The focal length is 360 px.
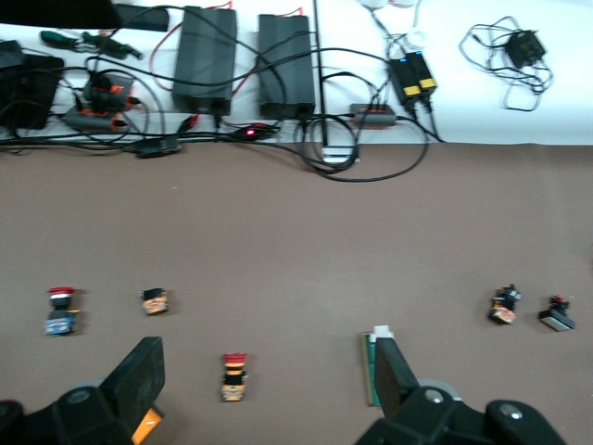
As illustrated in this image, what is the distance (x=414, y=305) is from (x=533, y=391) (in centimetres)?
26.5

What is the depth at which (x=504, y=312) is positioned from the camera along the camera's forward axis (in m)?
0.68

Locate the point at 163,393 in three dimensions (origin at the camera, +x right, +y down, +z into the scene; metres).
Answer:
(-0.230, 0.283, 0.603)

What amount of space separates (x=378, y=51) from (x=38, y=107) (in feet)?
2.52

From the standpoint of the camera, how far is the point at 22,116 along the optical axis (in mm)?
713

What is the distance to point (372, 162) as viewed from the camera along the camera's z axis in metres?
0.78

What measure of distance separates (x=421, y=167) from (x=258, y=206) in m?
0.37

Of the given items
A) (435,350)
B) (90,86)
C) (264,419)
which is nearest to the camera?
(264,419)

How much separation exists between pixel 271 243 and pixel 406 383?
59.4 centimetres

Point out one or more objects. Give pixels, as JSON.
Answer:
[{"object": "switch", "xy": [370, 362]}]

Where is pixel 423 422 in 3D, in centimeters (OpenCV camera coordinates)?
(3.3, 5.2, 9.5)

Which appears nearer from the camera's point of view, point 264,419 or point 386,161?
point 264,419

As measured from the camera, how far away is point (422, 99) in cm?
83.4

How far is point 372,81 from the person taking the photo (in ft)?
2.80

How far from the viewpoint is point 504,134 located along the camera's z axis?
2.765 ft

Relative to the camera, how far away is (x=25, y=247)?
0.65 metres

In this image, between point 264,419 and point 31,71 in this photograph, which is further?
point 31,71

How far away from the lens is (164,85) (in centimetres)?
78.7
